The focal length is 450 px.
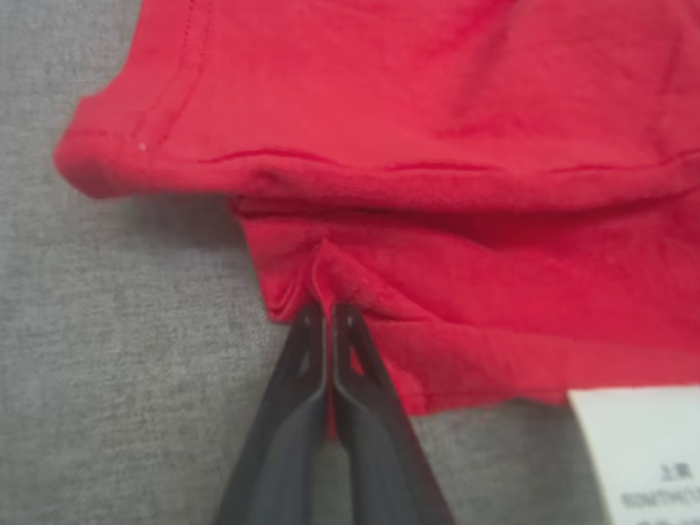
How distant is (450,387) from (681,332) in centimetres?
6.1

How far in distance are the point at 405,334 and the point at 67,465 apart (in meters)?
0.07

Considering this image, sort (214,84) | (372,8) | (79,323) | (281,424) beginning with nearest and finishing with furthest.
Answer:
(281,424) < (79,323) < (214,84) < (372,8)

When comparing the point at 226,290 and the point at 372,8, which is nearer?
the point at 226,290

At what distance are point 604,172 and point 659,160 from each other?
0.047 ft

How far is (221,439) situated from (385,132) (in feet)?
0.25

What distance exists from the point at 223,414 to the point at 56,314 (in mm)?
40

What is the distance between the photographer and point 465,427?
10.2cm

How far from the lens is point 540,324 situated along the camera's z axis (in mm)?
106

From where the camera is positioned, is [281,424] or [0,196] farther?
[0,196]

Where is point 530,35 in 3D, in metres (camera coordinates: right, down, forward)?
(0.047, -0.059, 0.120)

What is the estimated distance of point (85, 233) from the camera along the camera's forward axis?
3.89 inches

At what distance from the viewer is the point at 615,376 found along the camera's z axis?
94 millimetres

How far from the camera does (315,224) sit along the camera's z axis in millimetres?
101

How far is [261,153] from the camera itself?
91 millimetres

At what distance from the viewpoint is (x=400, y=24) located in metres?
0.14

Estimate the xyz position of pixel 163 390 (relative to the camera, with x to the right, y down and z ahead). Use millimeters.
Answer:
(-38, 26, 90)

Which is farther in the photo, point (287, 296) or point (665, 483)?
point (287, 296)

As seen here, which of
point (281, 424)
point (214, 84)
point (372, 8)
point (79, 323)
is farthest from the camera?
point (372, 8)

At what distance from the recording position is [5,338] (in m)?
0.09

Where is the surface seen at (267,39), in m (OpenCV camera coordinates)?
(-0.022, -0.060, 0.123)

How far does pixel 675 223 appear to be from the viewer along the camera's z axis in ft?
0.36
